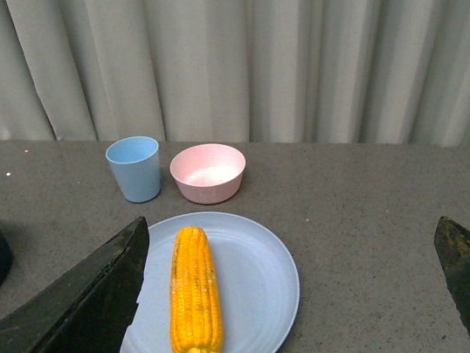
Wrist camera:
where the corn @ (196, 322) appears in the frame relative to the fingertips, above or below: below
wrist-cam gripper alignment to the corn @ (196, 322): left by 6.3 centimetres, then down by 22.8 centimetres
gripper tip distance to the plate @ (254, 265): 35.0 centimetres
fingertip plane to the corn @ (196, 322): 11.8 centimetres
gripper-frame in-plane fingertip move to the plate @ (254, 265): left by 1.1 centimetres, then down by 27.0 centimetres
